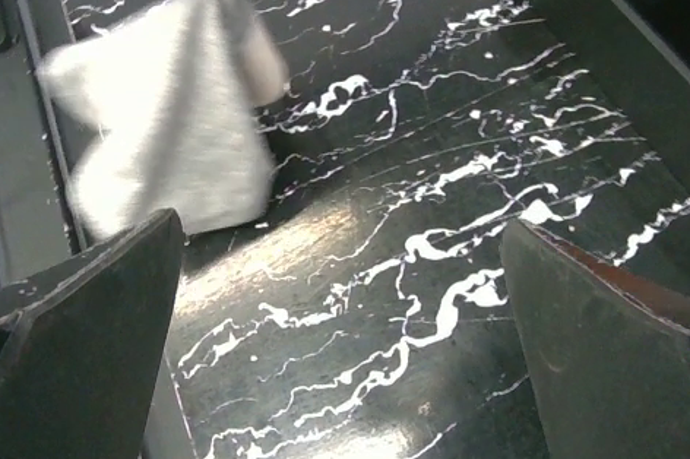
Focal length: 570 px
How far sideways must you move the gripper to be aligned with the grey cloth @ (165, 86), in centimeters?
Roughly 9.3 centimeters left for the grey cloth @ (165, 86).
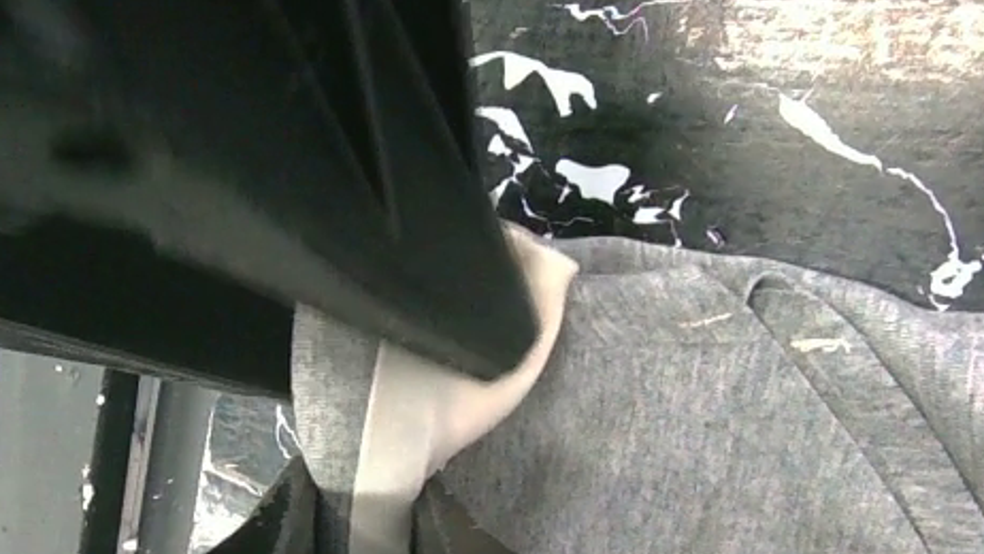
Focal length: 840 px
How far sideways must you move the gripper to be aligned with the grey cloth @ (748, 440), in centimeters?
Roughly 6.4 centimeters right for the grey cloth @ (748, 440).
